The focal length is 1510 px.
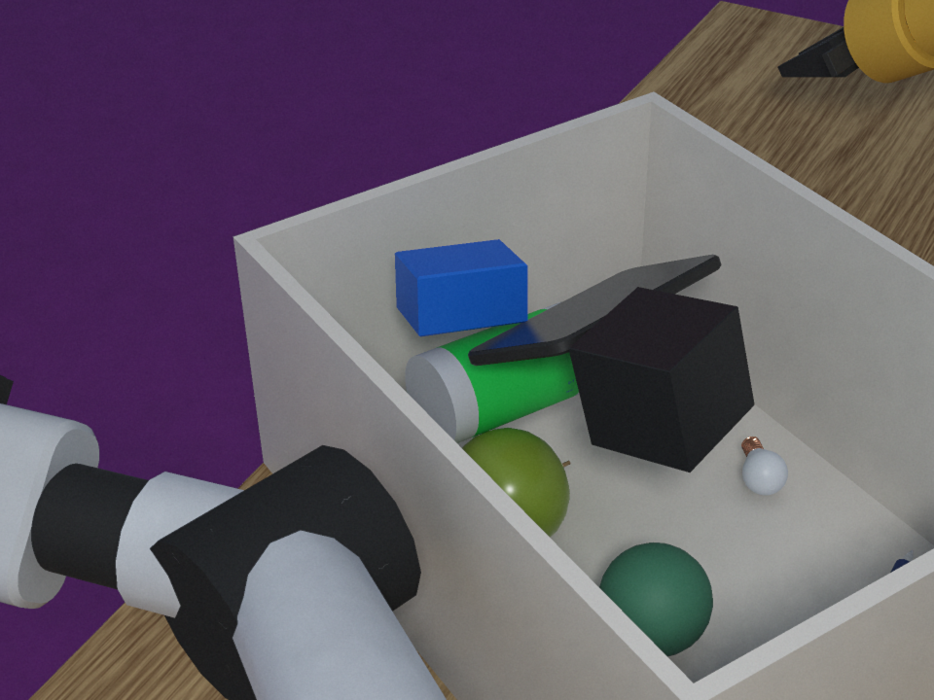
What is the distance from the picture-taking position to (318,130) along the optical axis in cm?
313.9

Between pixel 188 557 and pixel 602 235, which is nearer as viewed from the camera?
pixel 188 557

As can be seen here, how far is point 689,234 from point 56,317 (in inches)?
73.33

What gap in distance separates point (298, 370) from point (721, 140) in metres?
0.299

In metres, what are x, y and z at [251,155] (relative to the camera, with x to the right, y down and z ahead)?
(-0.436, -0.395, 3.065)

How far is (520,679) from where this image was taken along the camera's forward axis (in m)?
0.717

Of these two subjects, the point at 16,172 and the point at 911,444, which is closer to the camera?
the point at 911,444

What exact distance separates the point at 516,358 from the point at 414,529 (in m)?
0.106

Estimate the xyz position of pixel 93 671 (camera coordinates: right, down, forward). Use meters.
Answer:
(-0.203, 0.175, 0.822)

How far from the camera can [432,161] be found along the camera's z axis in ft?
9.945

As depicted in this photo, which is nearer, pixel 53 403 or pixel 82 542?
pixel 82 542

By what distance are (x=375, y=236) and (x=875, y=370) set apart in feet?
0.988

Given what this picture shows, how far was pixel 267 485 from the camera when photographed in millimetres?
699

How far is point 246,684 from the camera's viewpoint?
67.2 centimetres

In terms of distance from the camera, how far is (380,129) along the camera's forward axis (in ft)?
10.295

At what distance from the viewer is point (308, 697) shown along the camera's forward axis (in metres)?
0.560

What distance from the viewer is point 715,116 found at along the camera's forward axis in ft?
4.251
